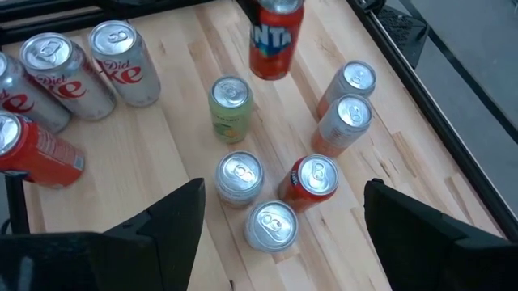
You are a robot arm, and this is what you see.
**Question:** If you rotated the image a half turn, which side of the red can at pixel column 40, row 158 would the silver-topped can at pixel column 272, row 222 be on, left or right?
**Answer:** left

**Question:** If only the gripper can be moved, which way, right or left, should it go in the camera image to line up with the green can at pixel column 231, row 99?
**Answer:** left

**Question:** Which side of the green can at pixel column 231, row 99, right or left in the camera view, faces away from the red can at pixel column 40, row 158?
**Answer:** right

